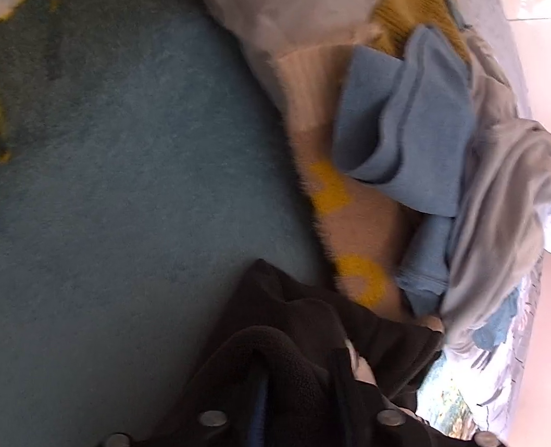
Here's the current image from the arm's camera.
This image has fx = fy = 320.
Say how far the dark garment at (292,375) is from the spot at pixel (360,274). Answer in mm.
170

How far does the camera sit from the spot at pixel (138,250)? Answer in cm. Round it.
20

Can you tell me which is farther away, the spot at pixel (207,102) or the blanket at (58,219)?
spot at pixel (207,102)

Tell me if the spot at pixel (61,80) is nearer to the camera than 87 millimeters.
No

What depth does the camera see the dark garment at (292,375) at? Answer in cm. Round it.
10

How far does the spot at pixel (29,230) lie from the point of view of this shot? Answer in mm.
163

